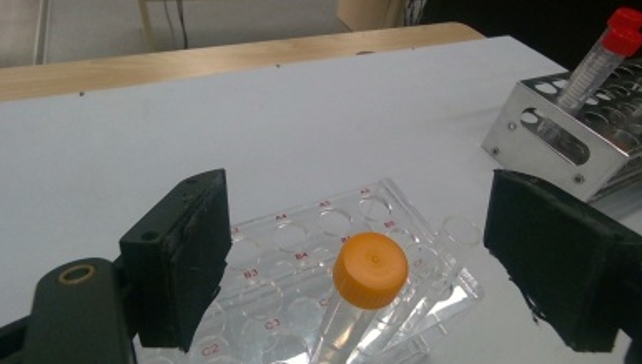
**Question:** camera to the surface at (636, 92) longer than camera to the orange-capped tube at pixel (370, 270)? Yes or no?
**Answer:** yes

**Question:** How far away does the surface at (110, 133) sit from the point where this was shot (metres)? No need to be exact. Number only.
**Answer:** 0.30

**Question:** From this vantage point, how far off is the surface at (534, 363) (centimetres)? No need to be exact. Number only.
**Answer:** 21

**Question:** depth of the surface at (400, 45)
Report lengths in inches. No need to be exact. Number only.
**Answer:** 21

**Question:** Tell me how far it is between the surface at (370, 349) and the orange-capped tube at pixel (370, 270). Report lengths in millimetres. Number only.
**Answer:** 55

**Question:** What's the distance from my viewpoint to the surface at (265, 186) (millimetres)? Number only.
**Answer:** 282

